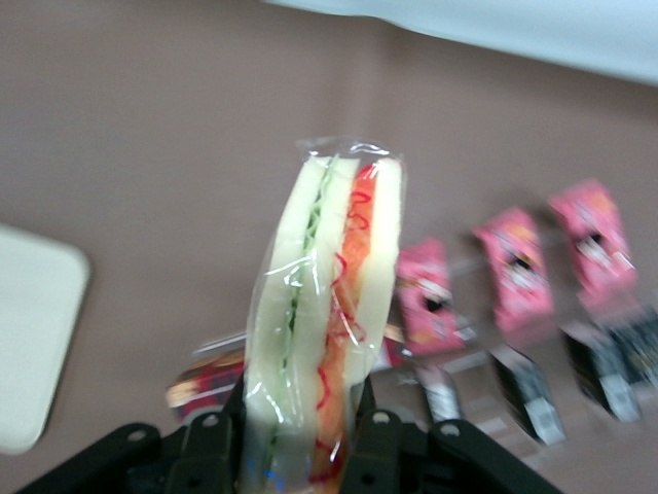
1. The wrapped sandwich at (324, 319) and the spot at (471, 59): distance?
About 490 mm.
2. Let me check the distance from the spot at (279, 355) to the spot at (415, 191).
About 410 mm.
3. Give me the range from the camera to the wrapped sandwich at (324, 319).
About 133 mm.
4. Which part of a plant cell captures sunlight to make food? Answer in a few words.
The chloroplast
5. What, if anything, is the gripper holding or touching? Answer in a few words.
A sandwich in clear plastic wrap
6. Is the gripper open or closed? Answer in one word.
Closed
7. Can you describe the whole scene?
A black gripper is in front of a plastic-wrapped sandwich with white bread and green and orange-red layers. Behind it, blurry pink packets and dark packages are lined up on a grey-brown surface. Pale objects are partly visible at the left edge and along the top right.
